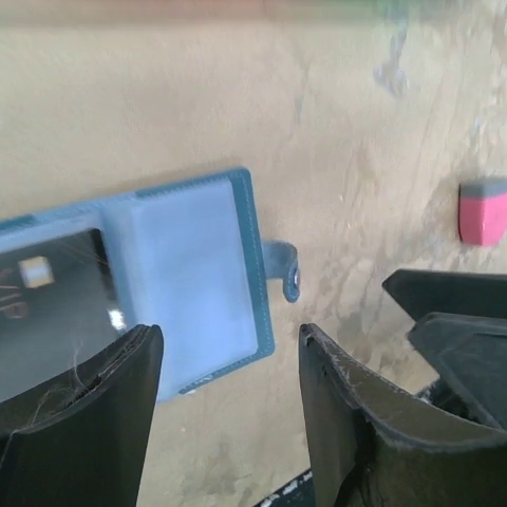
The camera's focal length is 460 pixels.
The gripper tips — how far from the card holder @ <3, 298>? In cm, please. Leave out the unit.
8.6
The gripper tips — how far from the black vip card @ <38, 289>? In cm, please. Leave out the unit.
7.8
